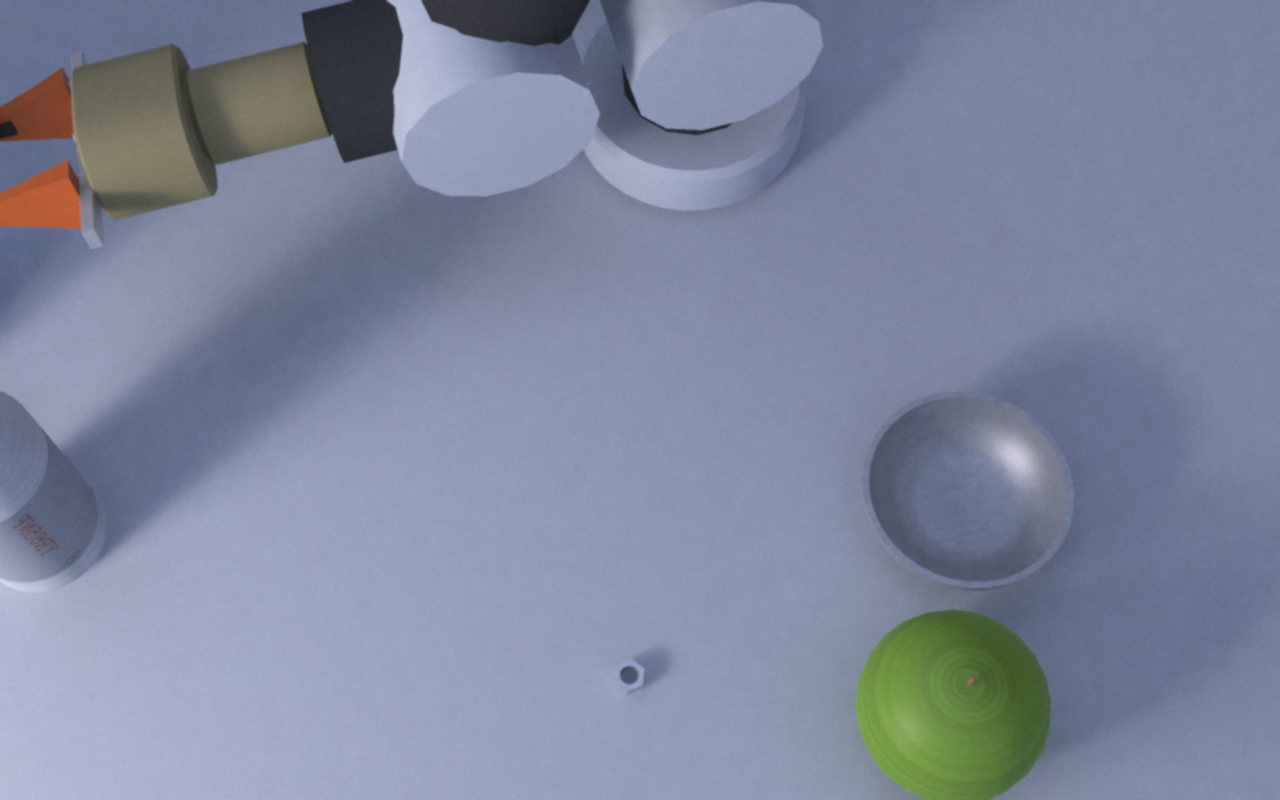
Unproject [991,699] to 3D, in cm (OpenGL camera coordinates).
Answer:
(14.1, -12.0, -64.2)

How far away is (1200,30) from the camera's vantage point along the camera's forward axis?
2.853ft

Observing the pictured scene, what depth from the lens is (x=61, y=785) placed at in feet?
2.292

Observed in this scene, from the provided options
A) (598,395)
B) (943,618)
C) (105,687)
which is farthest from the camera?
(598,395)

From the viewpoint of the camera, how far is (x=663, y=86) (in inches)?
28.54

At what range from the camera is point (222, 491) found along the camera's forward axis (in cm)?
75.5

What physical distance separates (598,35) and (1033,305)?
0.850 feet

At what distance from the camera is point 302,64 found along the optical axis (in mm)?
706

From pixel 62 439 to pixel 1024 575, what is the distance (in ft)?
1.484

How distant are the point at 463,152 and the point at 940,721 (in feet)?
1.045

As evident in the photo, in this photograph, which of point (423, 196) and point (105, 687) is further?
point (423, 196)

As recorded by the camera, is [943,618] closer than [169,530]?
Yes

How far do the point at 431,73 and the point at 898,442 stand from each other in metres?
0.271

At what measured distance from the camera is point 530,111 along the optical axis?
701 mm

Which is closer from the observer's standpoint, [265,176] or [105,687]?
[105,687]

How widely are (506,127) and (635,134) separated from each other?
10.8 cm

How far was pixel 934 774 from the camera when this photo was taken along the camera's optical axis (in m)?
0.647

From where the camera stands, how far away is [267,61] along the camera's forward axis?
27.88 inches

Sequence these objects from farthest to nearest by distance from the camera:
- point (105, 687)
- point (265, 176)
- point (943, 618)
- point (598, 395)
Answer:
1. point (265, 176)
2. point (598, 395)
3. point (105, 687)
4. point (943, 618)

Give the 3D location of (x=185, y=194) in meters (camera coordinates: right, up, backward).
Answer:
(-0.201, 0.091, -0.709)

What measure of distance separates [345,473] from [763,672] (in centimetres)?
21.7

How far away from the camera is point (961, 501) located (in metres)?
0.751

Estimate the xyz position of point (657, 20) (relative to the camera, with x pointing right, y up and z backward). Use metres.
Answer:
(0.008, 0.165, -0.699)
